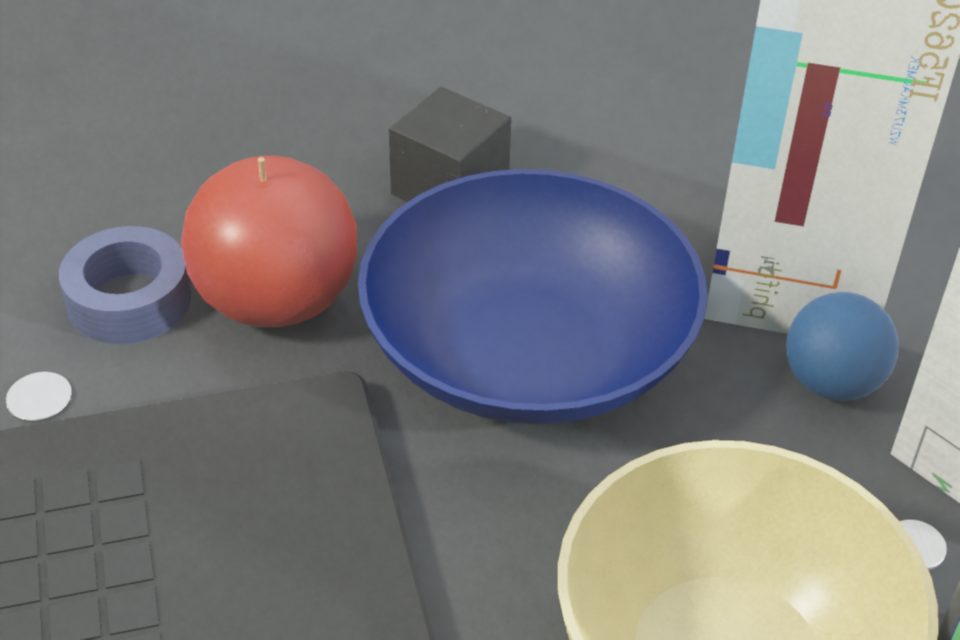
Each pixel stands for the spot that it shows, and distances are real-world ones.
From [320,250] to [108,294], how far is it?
0.303ft

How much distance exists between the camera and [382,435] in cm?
56.7

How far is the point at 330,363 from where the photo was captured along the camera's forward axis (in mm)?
594

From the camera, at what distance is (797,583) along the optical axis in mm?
510

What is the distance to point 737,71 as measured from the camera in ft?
2.43

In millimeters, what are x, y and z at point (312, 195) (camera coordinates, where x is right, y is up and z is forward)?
(-66, 49, 574)

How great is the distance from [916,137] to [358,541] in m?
0.25

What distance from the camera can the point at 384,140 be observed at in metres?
0.70

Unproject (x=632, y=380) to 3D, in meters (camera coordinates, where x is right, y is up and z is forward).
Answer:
(0.060, -0.024, 0.573)

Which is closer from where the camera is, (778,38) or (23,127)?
(778,38)

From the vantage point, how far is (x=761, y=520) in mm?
515

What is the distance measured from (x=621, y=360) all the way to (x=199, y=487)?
0.17 meters

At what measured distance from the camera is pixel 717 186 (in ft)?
2.22

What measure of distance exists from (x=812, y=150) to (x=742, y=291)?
78mm

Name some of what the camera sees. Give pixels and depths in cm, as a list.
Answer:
- cube (446,143): 63.4 cm

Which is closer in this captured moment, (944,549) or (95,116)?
(944,549)

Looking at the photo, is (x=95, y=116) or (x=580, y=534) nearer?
(x=580, y=534)

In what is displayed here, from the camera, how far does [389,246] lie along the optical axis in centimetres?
60.1
